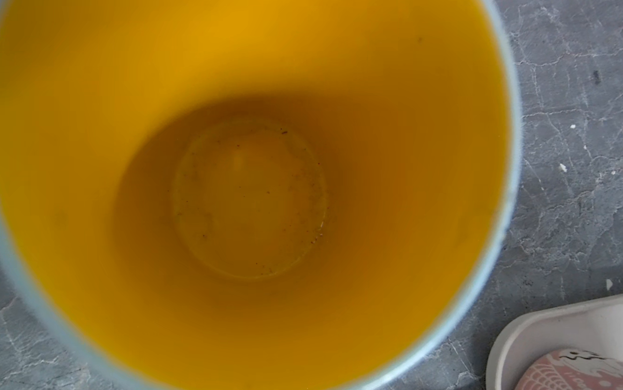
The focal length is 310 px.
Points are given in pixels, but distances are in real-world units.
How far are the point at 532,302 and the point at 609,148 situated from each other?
10.9 cm

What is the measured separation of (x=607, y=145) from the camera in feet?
0.724

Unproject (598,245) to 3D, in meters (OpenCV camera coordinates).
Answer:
(0.170, 0.029, 0.207)

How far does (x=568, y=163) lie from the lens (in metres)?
0.211

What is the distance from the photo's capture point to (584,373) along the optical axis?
0.161 meters

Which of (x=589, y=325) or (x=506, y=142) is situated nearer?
(x=506, y=142)

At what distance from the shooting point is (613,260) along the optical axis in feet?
0.681

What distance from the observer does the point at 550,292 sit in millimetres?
194

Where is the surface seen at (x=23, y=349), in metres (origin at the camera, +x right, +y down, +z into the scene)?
(-0.130, 0.065, 0.125)

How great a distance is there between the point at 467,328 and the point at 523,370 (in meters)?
0.036

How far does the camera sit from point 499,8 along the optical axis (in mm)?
218

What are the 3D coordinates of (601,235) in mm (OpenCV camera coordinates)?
(173, 24, 208)

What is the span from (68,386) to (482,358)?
0.682ft

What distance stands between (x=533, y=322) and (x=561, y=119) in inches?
4.73

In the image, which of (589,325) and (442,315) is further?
(589,325)

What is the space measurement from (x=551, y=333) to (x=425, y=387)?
0.078 metres

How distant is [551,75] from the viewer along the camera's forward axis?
0.719ft

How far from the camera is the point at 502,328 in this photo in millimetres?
183

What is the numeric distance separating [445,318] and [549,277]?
7.46 inches

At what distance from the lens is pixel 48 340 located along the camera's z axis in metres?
0.128
